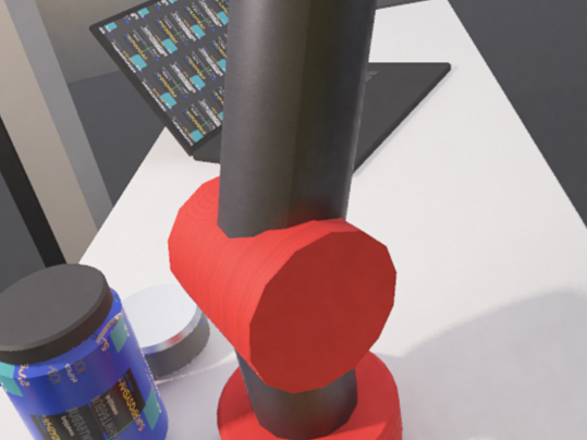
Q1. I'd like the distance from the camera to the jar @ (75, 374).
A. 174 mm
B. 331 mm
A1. B

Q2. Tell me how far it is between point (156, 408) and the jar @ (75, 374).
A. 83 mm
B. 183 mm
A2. A

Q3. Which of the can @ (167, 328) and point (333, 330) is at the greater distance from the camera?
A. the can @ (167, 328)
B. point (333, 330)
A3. A

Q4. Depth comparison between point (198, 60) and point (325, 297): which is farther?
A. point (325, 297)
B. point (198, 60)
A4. B

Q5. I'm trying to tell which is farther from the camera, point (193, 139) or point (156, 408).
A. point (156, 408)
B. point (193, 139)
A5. B

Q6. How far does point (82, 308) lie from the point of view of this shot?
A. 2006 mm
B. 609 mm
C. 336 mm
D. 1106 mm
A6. C

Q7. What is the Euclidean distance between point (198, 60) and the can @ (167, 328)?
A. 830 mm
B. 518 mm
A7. B

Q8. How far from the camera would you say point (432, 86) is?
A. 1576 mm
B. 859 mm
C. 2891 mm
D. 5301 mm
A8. B

